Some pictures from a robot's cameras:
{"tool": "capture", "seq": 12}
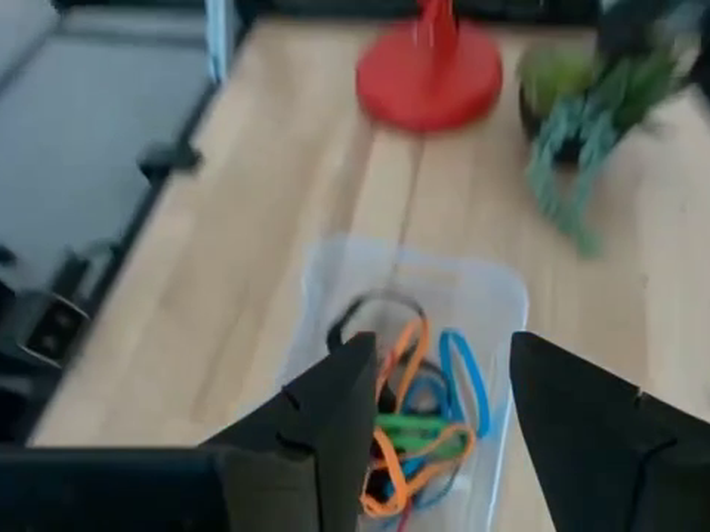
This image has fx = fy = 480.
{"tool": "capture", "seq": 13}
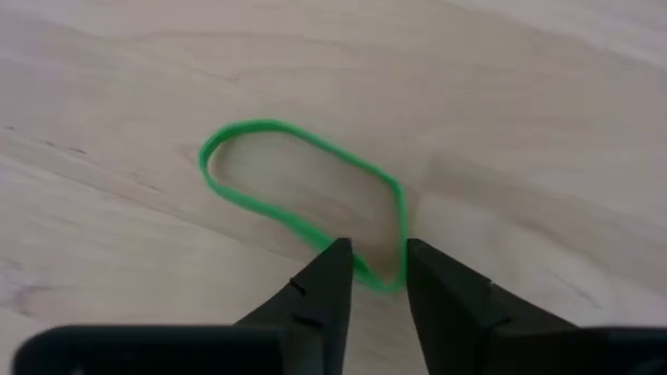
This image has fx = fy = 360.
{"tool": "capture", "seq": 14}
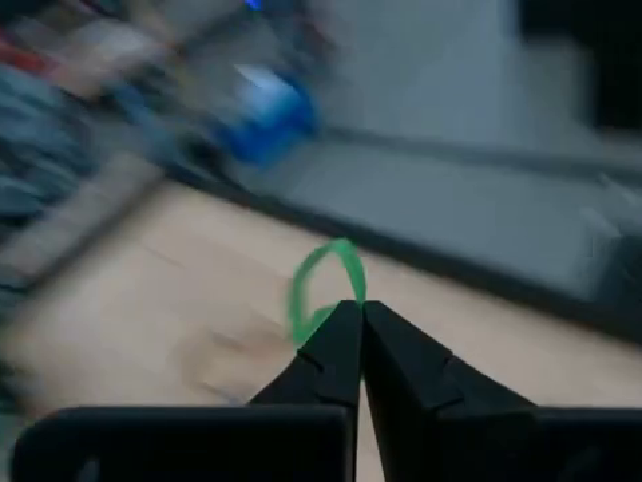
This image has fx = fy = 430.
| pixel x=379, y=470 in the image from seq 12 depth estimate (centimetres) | 27.8 |
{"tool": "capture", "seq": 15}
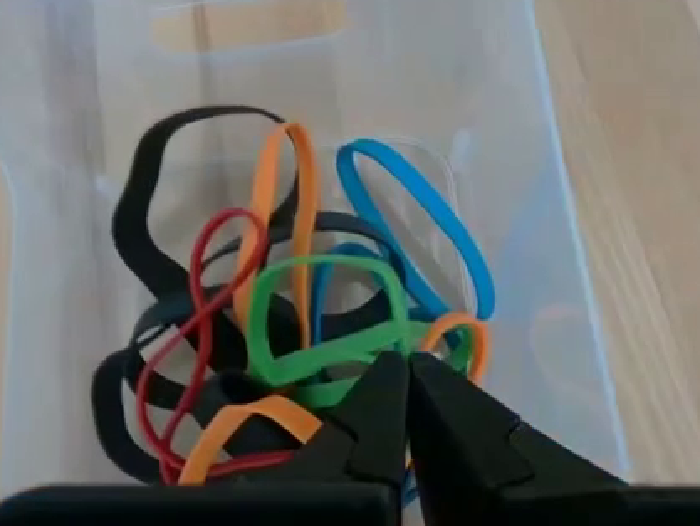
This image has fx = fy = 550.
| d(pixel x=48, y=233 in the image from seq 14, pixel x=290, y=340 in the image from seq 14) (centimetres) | 49.2 |
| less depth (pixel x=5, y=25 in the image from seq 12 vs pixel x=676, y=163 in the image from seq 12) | pixel x=676, y=163 in the image from seq 12 |
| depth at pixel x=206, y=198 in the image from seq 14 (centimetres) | 59.7 |
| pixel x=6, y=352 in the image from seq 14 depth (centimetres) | 51.9 |
